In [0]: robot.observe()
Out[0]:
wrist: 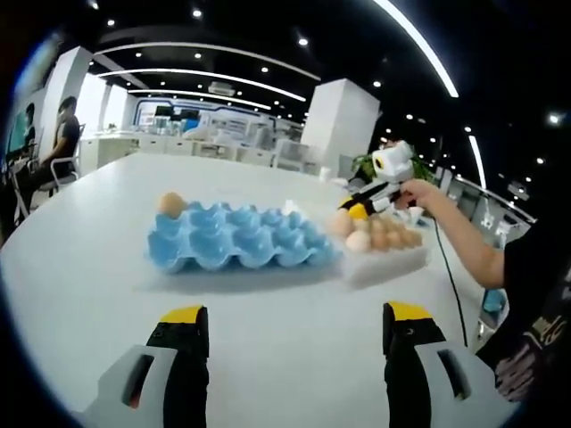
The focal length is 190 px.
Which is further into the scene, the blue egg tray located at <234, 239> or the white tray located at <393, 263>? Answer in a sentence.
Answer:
My answer is the white tray.
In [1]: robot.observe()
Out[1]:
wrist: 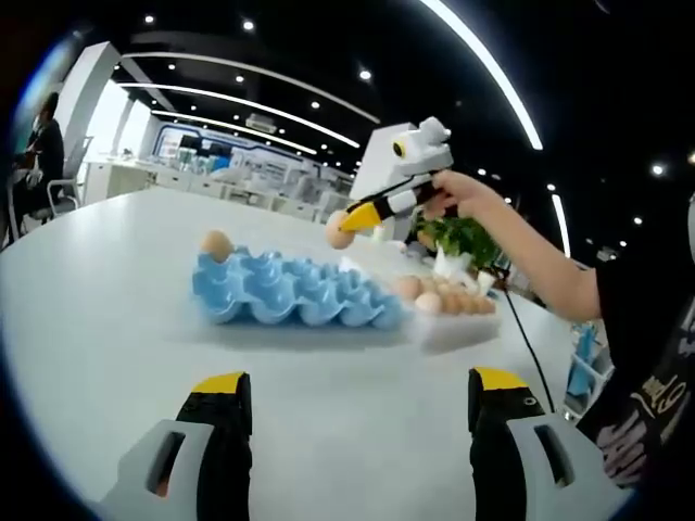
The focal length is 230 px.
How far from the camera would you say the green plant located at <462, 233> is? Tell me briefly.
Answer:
Maybe 78.0 cm.
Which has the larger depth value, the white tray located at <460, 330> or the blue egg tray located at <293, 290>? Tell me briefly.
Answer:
the white tray
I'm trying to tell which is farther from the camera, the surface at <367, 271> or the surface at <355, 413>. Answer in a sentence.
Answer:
My answer is the surface at <367, 271>.
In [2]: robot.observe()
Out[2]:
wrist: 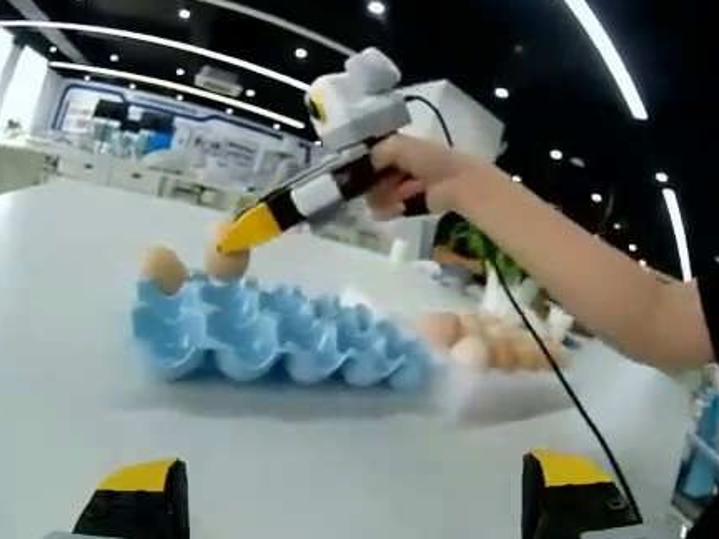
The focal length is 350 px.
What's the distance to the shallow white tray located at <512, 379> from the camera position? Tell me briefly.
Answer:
29.8 cm, roughly.
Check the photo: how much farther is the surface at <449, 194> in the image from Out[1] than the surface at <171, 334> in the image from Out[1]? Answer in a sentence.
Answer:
It's 17.5 cm deeper.
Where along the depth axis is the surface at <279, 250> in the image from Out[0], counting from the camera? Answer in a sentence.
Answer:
The camera is 20.3 cm from the surface at <279, 250> in the image from Out[0].
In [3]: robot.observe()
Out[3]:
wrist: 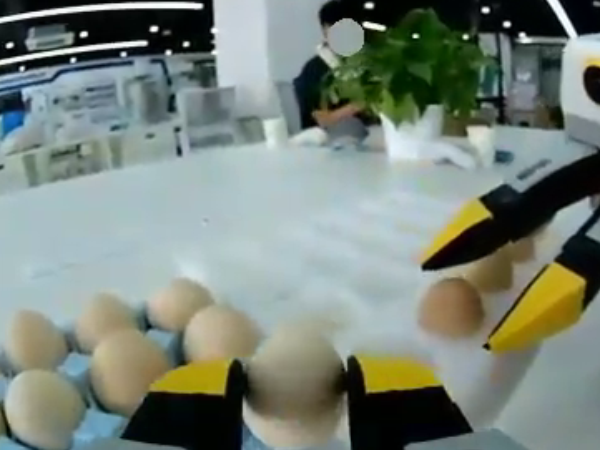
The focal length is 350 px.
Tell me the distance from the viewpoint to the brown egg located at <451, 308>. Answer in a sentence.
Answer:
The depth is 17.5 cm.
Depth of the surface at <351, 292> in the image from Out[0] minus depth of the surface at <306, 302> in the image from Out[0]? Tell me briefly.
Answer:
Roughly 3.3 cm.
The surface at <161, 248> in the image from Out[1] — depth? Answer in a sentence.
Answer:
It's roughly 24.3 cm from the lens.
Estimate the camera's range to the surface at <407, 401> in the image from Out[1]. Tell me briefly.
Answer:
Close to 16.1 cm.
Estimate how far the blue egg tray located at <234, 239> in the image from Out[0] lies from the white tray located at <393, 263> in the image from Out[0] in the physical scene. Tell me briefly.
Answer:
Around 24.1 cm, point to point.
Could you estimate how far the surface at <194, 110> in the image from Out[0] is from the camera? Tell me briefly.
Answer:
About 423.8 cm.
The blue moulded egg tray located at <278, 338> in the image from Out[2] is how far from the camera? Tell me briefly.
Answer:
Roughly 22.4 cm.
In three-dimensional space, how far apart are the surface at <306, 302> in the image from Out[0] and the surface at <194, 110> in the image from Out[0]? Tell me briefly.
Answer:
Looks like 585.8 cm.
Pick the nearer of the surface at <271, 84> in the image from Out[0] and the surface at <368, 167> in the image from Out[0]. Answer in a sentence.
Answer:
It's the surface at <368, 167> in the image from Out[0].
